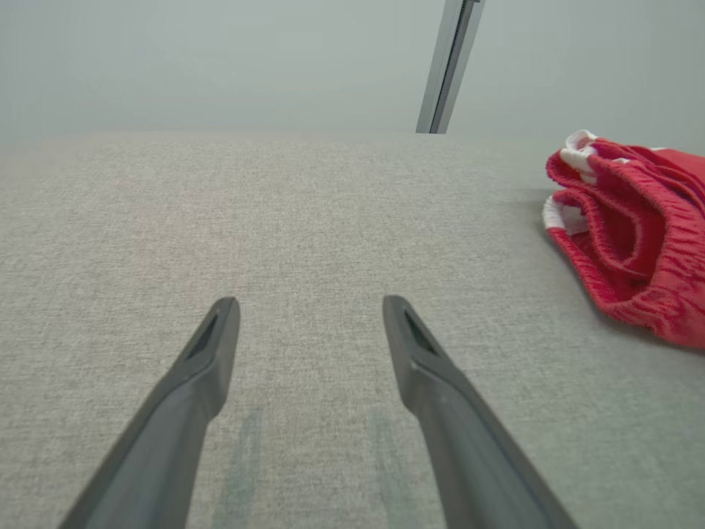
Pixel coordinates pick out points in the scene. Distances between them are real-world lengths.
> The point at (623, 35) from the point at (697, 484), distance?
That's roughly 31.3 inches.
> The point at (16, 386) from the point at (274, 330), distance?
That's roughly 4.2 inches.
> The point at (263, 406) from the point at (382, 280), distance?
That's roughly 3.6 inches.
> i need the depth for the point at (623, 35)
26.2 inches from the camera.
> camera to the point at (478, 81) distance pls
I'd say 26.8 inches.
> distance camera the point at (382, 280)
That's 7.7 inches.
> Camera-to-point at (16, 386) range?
Somewhere near 5.1 inches.
